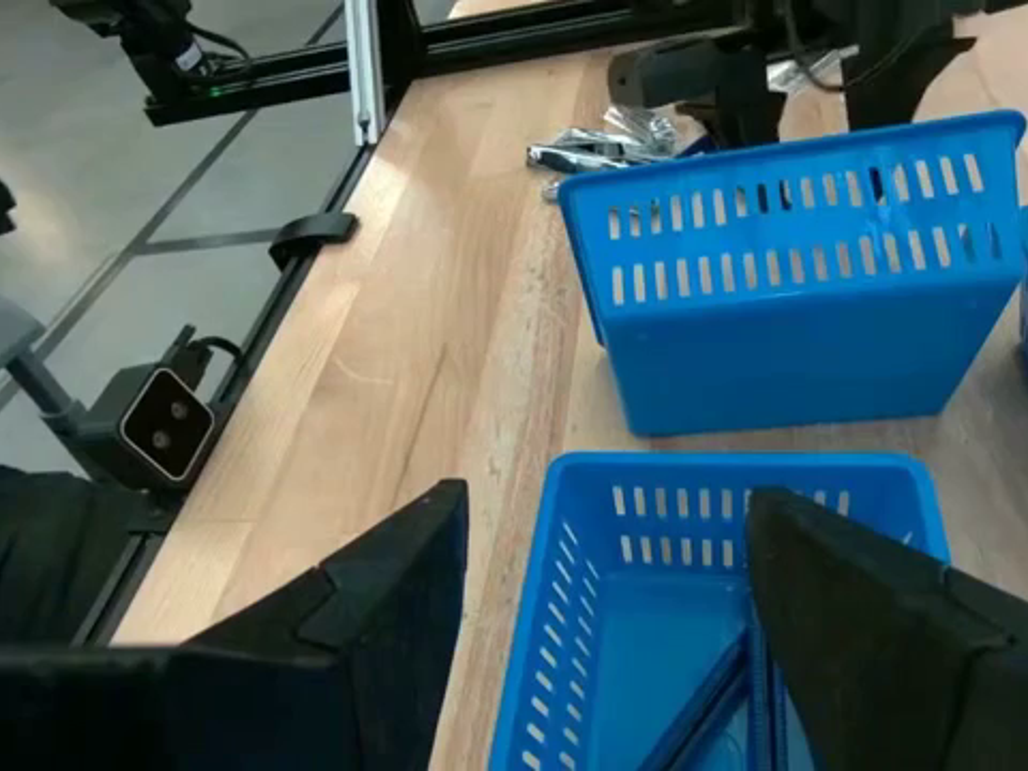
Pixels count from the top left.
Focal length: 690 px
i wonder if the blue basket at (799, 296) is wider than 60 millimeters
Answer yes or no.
Yes.

